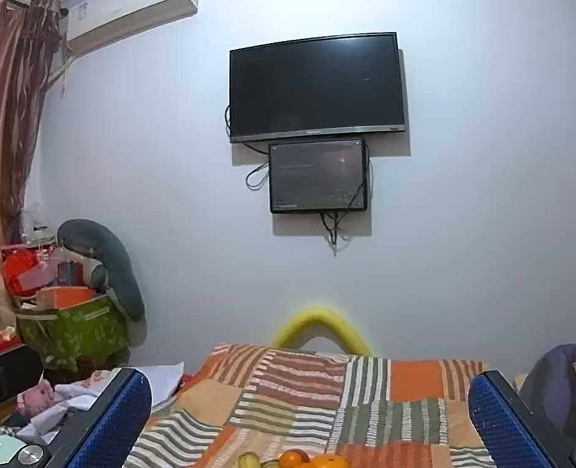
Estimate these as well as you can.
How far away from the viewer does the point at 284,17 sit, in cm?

It's 156.0 cm away.

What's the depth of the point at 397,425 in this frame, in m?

Somewhere near 0.602 m.

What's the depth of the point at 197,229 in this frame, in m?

Estimated at 1.721 m.

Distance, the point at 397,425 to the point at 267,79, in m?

Best guess: 1.386 m.

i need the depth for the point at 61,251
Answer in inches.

That's 68.1 in.

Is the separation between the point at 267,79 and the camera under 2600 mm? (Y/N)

Y

